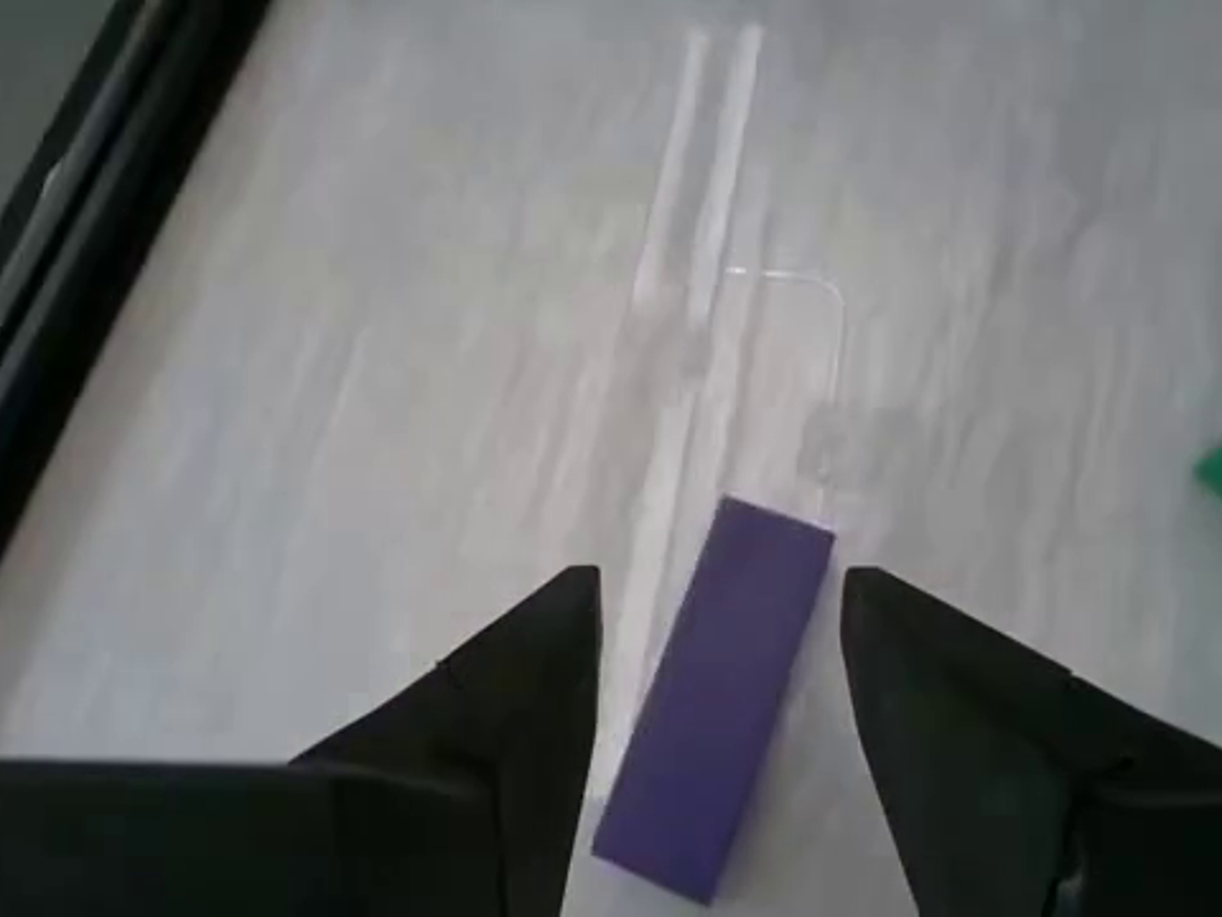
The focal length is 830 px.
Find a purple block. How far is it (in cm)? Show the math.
Location: (701, 737)
Opposite edges: (654, 677), (774, 720)
Apparent size = √((774 − 654)² + (720 − 677)²) = 127 px
Real size ≈ 2.6 cm
Distance = focal length × real size ÷ apparent size = 830 × 2.6 ÷ 127 = 17.0 cm
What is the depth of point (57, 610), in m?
0.217
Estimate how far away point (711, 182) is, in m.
0.233
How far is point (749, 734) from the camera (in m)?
0.164
